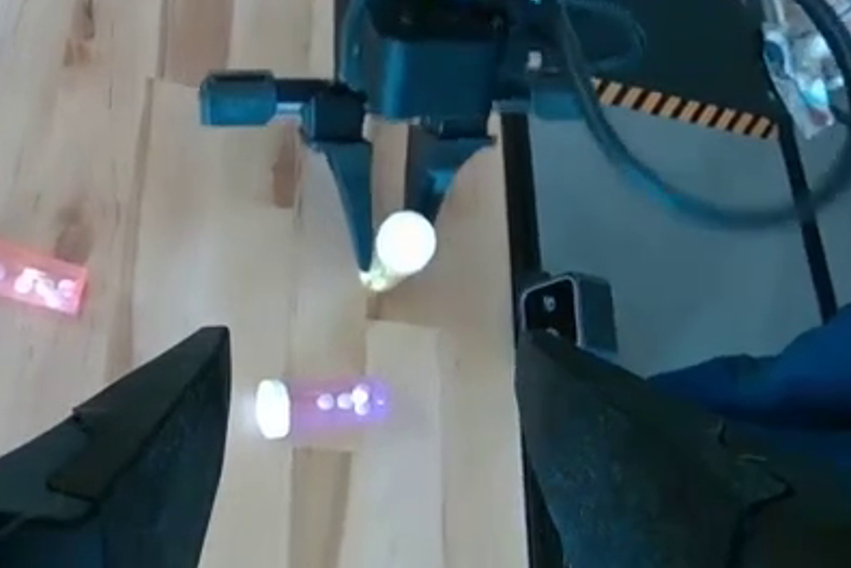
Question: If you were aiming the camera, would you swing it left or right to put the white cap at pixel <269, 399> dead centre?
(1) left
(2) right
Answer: 1

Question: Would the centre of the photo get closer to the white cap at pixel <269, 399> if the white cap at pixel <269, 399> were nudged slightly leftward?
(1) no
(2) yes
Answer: 1

